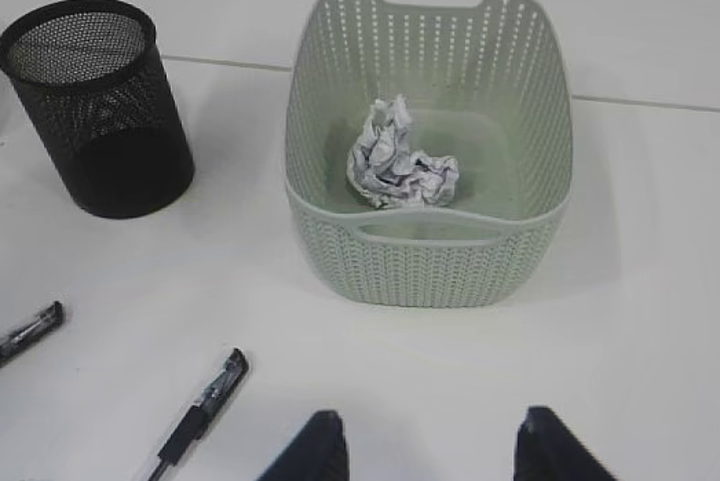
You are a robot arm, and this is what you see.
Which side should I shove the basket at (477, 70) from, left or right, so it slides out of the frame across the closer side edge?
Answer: Left.
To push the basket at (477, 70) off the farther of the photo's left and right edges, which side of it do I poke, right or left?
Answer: Right.
